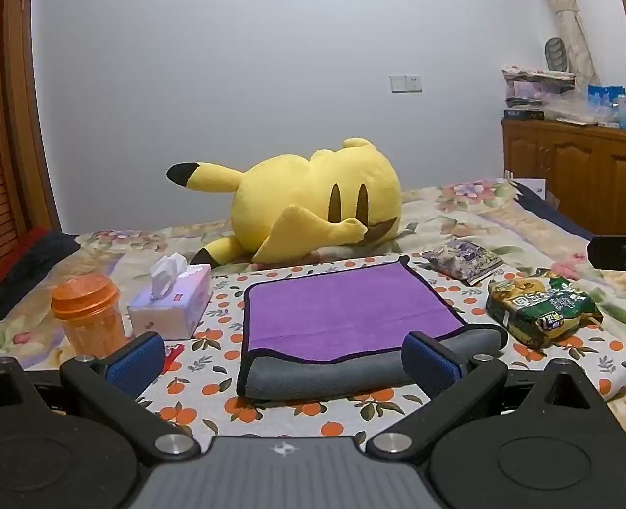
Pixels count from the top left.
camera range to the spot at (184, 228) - 1.10 m
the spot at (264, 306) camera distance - 0.57 m
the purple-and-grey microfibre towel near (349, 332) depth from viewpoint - 0.48 m
